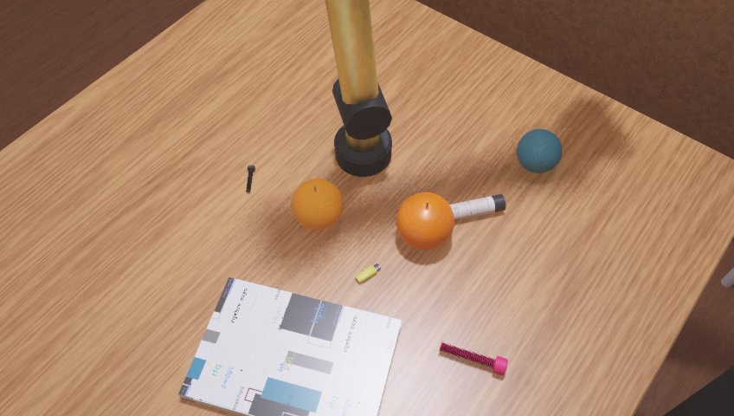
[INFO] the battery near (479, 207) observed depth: 785 millimeters
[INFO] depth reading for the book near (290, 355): 693 millimeters
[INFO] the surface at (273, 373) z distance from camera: 683 millimeters
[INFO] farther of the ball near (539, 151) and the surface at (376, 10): the surface at (376, 10)
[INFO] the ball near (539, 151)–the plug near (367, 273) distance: 262 millimeters
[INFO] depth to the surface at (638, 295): 740 millimeters
